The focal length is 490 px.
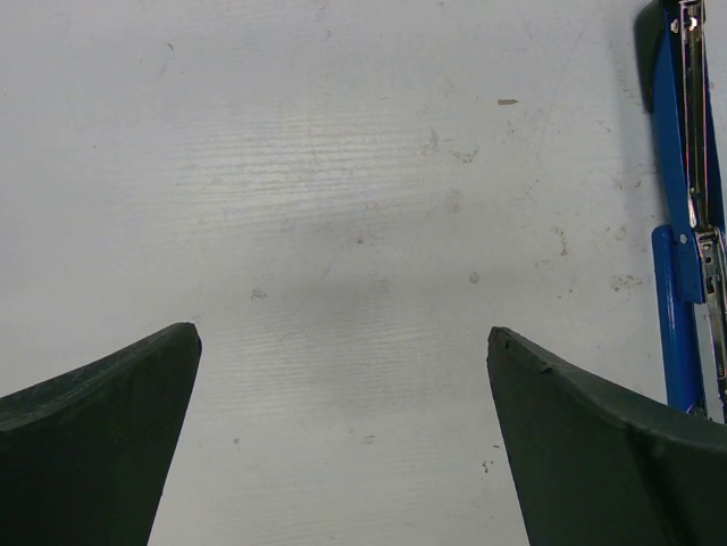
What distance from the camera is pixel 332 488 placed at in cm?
32.8

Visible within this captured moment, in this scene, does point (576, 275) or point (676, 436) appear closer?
point (676, 436)

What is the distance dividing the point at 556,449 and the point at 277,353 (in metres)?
0.236

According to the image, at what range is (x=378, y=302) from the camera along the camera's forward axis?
0.314 meters

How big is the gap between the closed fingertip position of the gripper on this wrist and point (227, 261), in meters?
0.175

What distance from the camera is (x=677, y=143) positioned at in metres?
0.288

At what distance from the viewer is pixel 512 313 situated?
321 millimetres

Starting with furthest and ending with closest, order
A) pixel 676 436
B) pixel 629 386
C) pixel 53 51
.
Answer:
pixel 629 386 > pixel 53 51 > pixel 676 436

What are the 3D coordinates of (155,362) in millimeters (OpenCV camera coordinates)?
(-50, 21, 117)

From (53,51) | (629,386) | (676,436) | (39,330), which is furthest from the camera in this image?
(629,386)

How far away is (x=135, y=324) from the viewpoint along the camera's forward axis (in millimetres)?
305

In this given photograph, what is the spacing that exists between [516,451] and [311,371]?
20.8cm

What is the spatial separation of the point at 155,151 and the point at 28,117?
7.5 cm

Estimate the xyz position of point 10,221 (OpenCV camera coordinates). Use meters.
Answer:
(-0.213, -0.031, 0.292)

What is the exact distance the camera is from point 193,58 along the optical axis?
0.943ft

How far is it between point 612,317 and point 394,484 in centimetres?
18.4

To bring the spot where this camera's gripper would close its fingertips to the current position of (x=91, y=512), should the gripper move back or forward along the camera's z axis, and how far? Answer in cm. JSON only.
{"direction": "back", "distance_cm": 5.9}

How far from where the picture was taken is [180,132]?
0.292 metres

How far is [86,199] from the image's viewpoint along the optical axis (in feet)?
0.963

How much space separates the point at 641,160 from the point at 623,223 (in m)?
0.041

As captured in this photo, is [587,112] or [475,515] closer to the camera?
[587,112]

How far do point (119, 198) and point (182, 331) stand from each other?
19.5 centimetres

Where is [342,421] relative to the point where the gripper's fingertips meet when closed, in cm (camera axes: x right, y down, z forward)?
(-0.7, 7.9, 17.4)

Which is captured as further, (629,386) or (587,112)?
(629,386)

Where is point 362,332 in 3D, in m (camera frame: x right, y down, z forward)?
(0.000, 0.038, 0.316)

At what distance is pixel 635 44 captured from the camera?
0.999ft

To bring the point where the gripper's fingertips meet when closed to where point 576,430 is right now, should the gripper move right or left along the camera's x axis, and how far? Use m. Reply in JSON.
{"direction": "right", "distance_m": 0.045}
